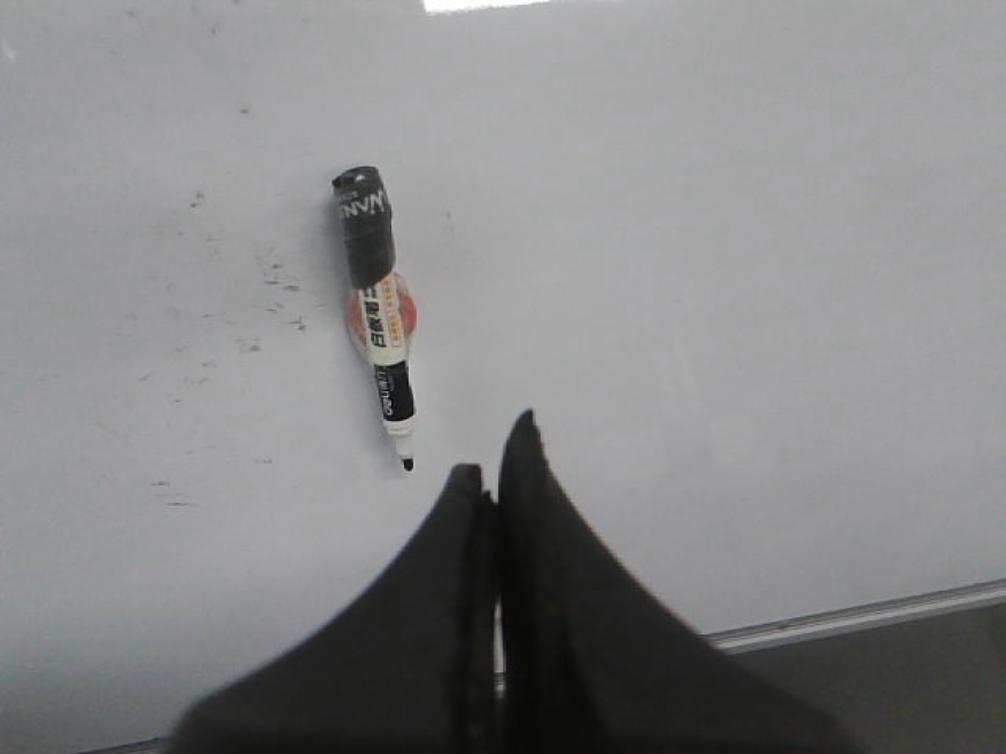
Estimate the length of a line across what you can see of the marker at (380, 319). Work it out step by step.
Real span ≈ 2.7 cm
Endpoints: (349, 323), (413, 315)
Span in the image = sqrt((413 - 349)^2 + (323 - 315)^2) = 64 px
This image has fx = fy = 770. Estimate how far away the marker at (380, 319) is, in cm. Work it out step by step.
Distance = focal length * real span / span in the image = 770 * 2.7 / 64 = 32.5 cm
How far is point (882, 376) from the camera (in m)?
0.395
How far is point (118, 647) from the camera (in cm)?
39.1
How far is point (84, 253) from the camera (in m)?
0.312
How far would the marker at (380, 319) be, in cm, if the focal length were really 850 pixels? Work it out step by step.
Distance = focal length * real span / span in the image = 850 * 2.7 / 64 = 35.9 cm
